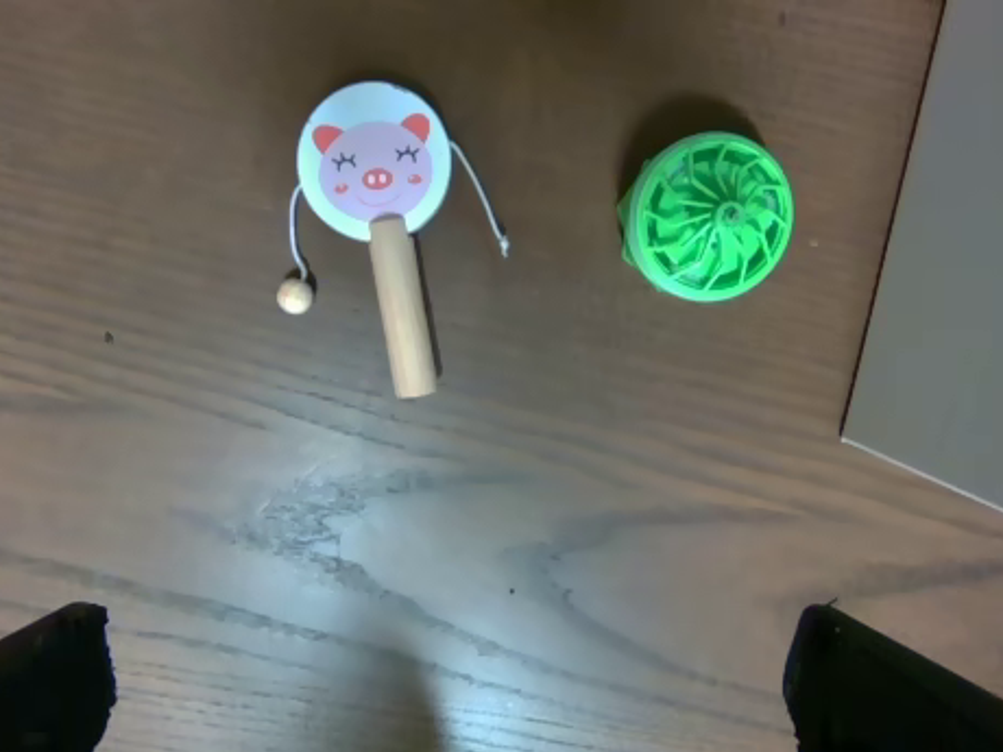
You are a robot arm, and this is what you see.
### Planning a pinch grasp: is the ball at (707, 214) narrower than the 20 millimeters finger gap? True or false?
False

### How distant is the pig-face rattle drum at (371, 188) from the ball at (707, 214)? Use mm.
105 millimeters

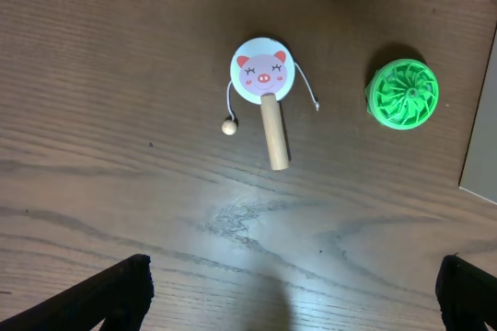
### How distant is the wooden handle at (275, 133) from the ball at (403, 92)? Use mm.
99 millimeters

